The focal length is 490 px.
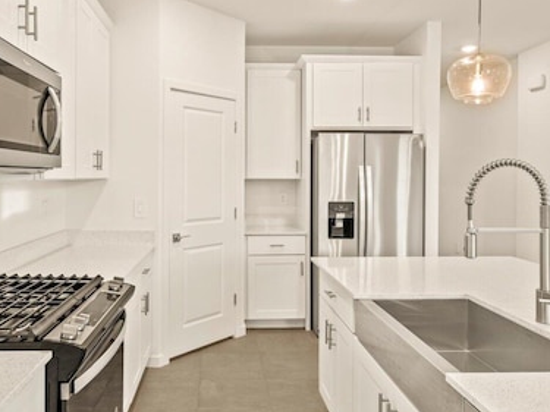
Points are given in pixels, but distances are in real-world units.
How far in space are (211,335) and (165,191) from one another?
4.06ft

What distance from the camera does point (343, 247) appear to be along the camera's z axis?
426cm

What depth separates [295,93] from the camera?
4512mm

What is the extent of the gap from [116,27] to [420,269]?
8.44 feet

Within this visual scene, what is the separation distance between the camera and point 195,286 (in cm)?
370

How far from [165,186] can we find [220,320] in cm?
123

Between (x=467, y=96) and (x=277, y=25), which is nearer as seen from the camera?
(x=467, y=96)

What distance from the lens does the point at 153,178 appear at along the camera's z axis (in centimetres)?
338

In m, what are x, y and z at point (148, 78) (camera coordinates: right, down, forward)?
(-0.89, -0.90, 3.36)

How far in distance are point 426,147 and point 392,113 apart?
16.2 inches

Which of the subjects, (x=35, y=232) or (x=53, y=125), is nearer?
(x=53, y=125)

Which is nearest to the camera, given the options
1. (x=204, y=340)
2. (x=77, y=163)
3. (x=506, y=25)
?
(x=77, y=163)

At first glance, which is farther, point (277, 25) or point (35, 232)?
point (277, 25)

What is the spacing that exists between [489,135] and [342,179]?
2.92 metres

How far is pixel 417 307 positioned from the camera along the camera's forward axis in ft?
6.67

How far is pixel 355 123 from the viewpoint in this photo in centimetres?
438

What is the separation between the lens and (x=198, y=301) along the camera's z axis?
373cm

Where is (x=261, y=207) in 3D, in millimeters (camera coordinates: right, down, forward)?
(-141, 10, 4836)

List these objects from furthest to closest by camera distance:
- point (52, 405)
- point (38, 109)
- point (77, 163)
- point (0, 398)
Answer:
point (77, 163), point (38, 109), point (52, 405), point (0, 398)

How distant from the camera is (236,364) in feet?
11.6

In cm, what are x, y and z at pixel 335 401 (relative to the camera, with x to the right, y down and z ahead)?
(28, 94, 245)

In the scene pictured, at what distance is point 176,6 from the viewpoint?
3495mm

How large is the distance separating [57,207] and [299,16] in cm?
248
